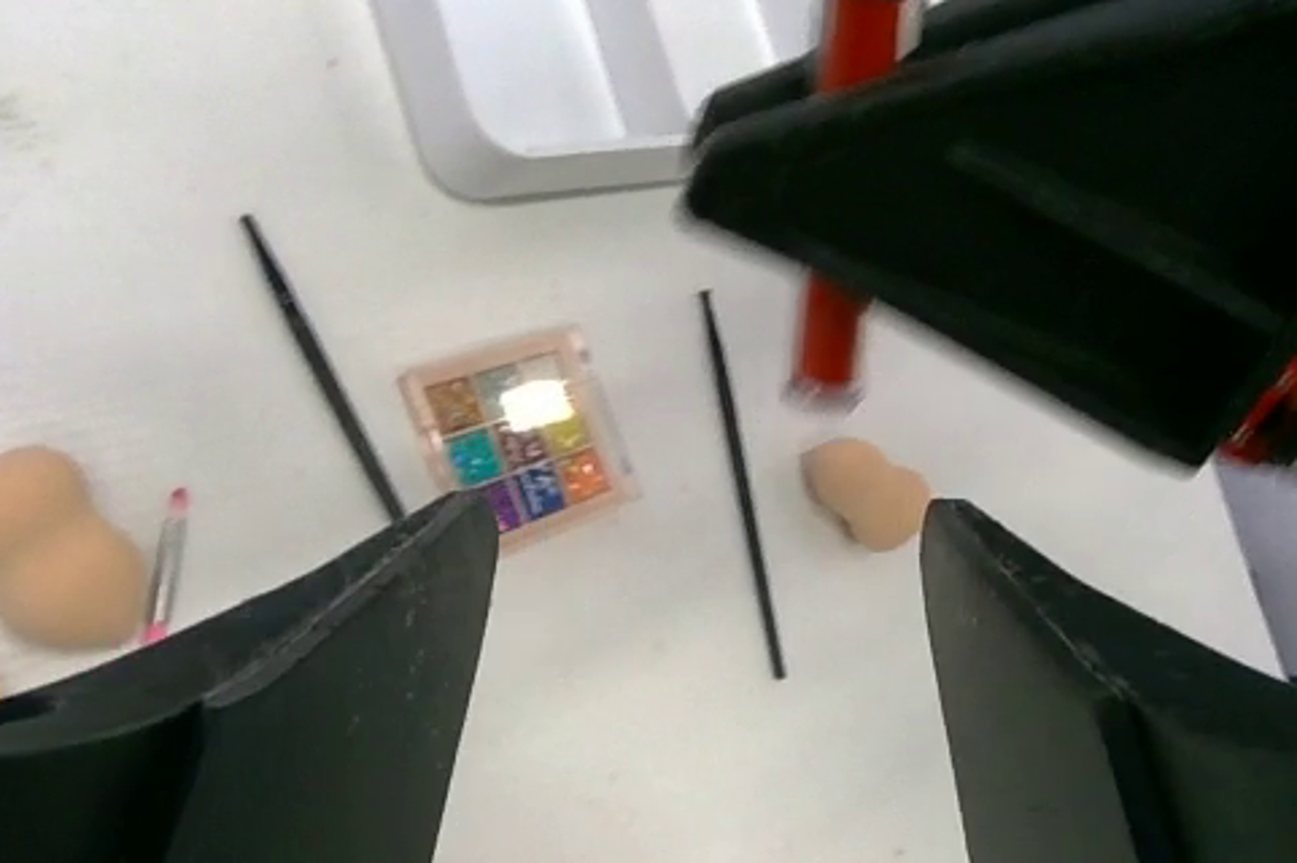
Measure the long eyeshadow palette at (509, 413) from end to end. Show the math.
Actual span ≈ 6.8 cm
Endpoints: (486, 350), (551, 530)
Span in pixels = sqrt((551 - 486)^2 + (530 - 350)^2) = 191 px
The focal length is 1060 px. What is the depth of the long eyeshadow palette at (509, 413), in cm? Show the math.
Depth = focal length * actual span / span in pixels = 1060 * 6.8 / 191 = 37.7 cm
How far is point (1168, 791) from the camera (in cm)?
6.5
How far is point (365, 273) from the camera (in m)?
0.36
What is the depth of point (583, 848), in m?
0.35
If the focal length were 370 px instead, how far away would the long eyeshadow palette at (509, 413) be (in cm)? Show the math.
Depth = focal length * actual span / span in pixels = 370 * 6.8 / 191 = 13.2 cm
